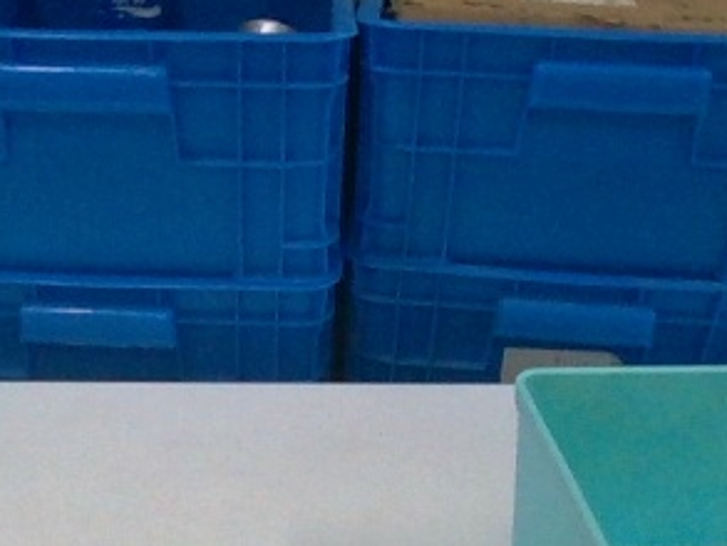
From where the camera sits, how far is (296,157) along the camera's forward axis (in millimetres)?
633

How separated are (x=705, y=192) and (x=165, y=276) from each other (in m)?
0.354

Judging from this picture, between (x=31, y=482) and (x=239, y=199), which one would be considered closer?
(x=31, y=482)

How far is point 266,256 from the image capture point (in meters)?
0.657

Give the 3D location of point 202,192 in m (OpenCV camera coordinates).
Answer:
(-0.102, -0.050, 0.636)

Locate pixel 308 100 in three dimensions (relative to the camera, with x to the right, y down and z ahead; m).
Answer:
(-0.034, -0.102, 0.618)

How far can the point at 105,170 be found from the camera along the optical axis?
0.627 metres

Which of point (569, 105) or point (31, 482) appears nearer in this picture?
point (31, 482)

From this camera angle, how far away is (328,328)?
69.2cm

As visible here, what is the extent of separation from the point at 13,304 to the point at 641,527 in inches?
16.41

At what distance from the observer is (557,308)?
693 mm

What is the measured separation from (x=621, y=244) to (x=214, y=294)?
0.893ft

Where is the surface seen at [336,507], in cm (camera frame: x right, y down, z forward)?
(-1.5, 12.5, 52.5)

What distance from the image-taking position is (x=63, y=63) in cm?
59.5

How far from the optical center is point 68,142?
0.618 m

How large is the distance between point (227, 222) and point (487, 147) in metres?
0.173

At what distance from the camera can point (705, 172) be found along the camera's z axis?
0.672 metres

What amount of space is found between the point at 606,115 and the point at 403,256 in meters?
0.156

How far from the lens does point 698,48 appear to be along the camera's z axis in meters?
0.637

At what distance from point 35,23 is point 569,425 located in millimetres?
712

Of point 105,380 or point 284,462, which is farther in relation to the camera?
point 105,380
